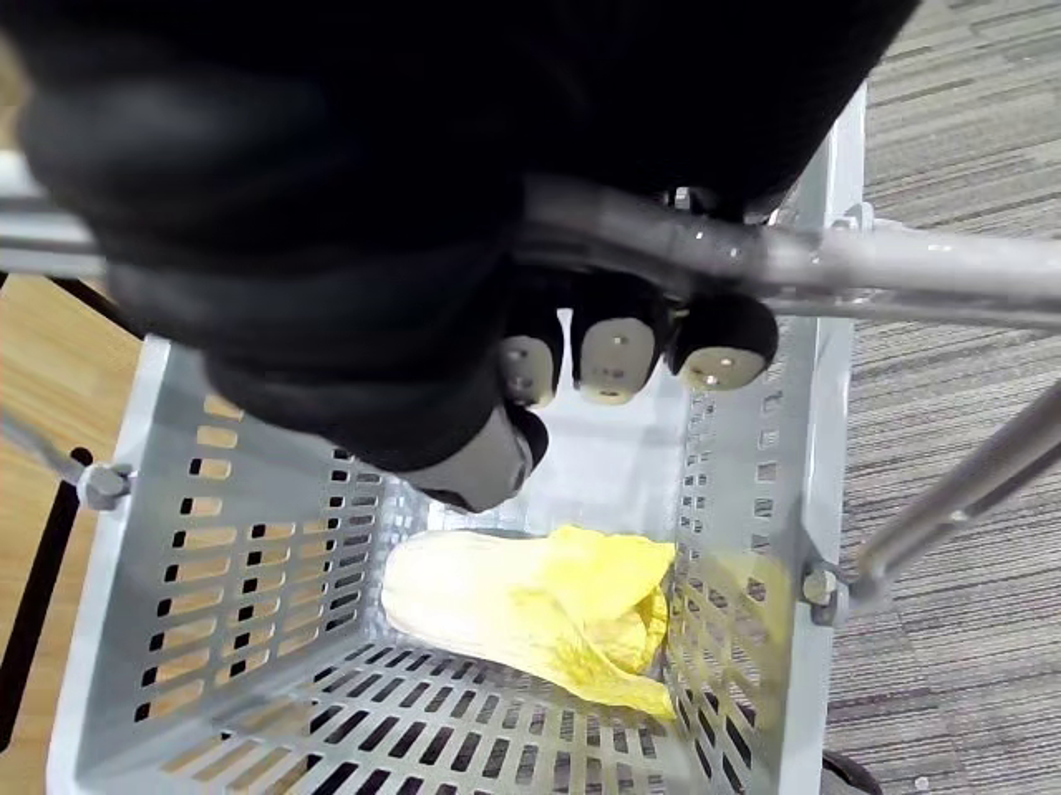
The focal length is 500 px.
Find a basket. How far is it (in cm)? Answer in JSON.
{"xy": [241, 663], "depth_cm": 26.8}
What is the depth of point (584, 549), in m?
0.347
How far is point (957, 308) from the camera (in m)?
0.074
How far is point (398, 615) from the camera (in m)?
0.342
